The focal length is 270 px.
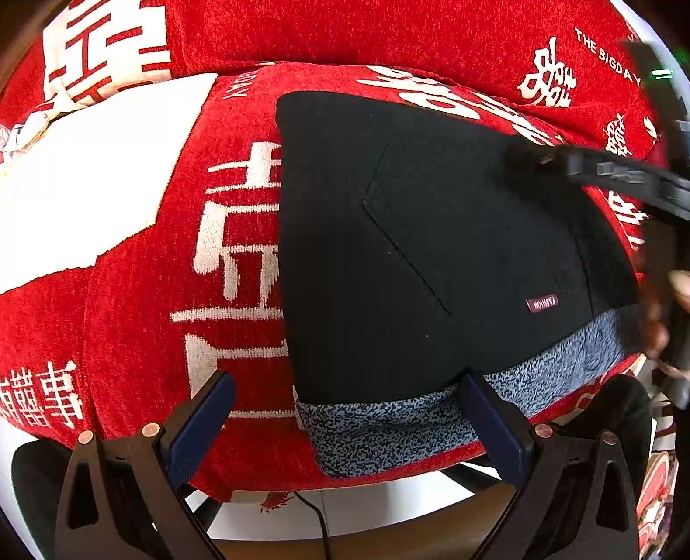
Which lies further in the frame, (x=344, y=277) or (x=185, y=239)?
(x=185, y=239)

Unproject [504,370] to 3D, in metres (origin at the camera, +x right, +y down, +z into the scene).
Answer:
(0.075, 0.041, 0.105)

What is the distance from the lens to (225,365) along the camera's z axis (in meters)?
0.133

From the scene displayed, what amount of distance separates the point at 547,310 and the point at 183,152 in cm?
29.9

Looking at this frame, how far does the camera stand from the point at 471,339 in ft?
0.351

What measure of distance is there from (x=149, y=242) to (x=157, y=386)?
97mm

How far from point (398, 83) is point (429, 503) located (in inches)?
34.45

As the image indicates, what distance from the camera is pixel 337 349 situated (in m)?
0.102

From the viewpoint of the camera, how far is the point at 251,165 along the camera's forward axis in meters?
0.181

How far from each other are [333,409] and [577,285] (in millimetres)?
162

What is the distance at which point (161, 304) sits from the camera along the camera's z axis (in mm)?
137

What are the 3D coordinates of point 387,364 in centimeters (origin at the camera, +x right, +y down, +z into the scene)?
(1.7, 3.3, 10.1)

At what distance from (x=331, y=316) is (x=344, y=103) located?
0.414 feet

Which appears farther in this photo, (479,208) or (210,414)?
(479,208)

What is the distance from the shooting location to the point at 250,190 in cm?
17.0

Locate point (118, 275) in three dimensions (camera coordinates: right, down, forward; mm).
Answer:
(-160, -6, 141)

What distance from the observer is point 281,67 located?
1.013 ft

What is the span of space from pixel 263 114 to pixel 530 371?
0.980 feet

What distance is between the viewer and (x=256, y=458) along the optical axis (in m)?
0.129

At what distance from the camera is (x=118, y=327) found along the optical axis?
130 millimetres

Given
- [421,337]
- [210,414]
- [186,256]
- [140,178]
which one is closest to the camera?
[210,414]

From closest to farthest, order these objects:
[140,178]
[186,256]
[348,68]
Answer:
[186,256], [140,178], [348,68]

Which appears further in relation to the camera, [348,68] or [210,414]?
[348,68]
